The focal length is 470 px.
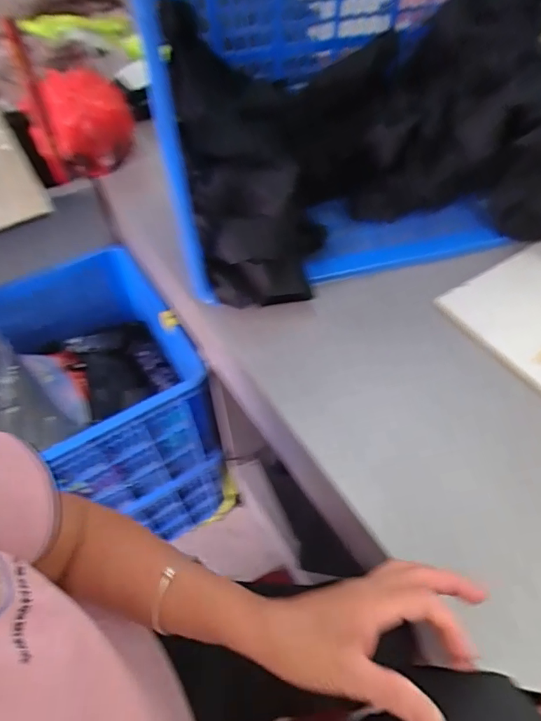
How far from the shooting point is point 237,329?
0.676 metres

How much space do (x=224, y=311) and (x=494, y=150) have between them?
1.443 ft

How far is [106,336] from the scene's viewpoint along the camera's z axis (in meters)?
1.053

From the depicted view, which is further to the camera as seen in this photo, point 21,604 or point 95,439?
point 95,439

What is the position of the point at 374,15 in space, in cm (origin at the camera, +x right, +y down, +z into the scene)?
(15.8, -52.5, 72.1)

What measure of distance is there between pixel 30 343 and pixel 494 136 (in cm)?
91.0

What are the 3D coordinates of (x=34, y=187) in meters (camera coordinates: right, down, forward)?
(-0.419, -0.307, 0.841)

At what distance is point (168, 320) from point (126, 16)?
0.815 meters

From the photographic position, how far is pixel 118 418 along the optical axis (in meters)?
0.734

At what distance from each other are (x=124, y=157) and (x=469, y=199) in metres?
0.605

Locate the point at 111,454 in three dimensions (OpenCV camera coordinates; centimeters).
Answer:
(-27.3, 16.2, 81.0)

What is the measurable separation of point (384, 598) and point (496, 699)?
0.082 m

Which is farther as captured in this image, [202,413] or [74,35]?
[74,35]

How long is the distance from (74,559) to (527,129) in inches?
29.74

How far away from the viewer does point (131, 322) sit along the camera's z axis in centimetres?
106.9

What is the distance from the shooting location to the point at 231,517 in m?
1.213

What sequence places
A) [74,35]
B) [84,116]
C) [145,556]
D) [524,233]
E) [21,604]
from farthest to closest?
[74,35]
[84,116]
[524,233]
[145,556]
[21,604]

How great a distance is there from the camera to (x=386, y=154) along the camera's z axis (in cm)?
69.8

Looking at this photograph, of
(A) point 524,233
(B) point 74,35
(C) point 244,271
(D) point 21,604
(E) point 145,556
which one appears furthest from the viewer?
(B) point 74,35

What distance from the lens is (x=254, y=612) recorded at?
13.26 inches

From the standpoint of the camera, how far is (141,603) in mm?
371

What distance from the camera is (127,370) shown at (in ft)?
3.325
